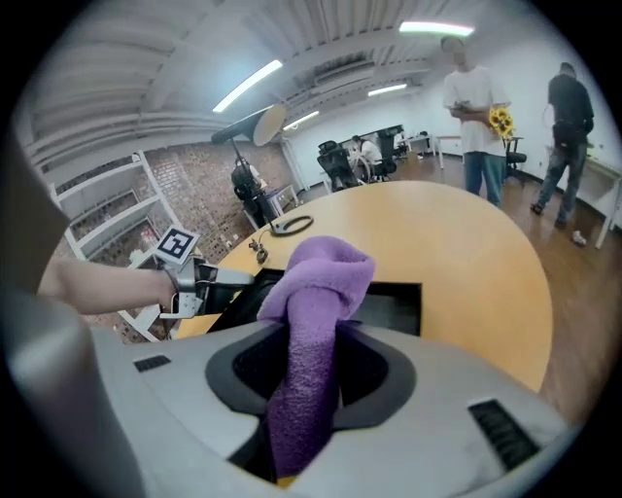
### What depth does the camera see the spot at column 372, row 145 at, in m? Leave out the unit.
2.048

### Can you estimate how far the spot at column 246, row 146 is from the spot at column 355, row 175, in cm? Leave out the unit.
303.6

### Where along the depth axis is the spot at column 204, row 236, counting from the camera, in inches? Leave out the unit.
77.2

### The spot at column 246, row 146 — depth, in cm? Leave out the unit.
315.5

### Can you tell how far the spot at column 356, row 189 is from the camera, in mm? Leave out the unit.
685

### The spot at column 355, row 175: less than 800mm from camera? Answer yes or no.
no

